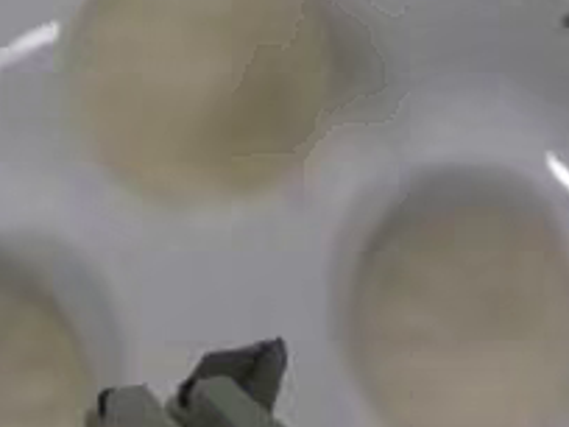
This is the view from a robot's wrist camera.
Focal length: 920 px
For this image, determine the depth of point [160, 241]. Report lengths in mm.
292 mm

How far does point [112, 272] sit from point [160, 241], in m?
0.017 m

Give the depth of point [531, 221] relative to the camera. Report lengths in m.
0.313 m

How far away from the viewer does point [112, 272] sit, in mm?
290 mm

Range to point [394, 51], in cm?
30.4 cm

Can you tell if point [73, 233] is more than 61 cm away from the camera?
no

